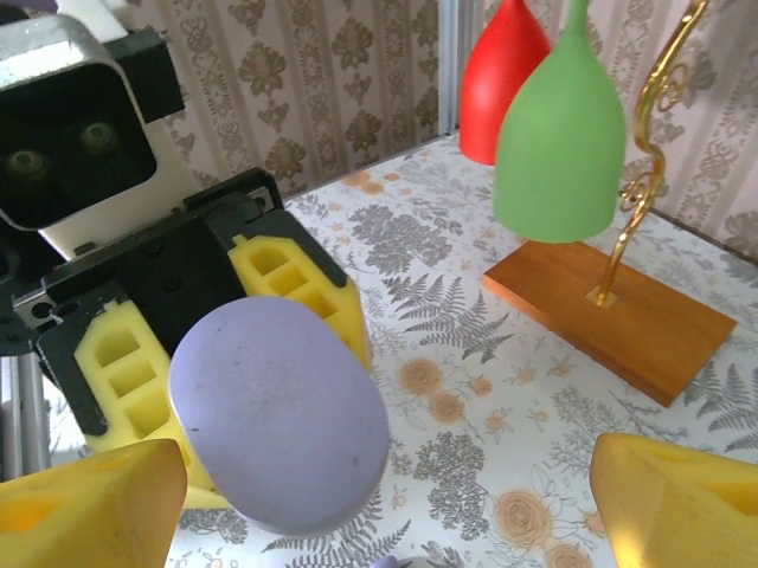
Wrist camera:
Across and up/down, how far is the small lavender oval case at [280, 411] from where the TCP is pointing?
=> left by 2.4cm, up by 0.3cm
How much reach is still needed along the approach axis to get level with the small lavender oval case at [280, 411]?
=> ~1.1cm
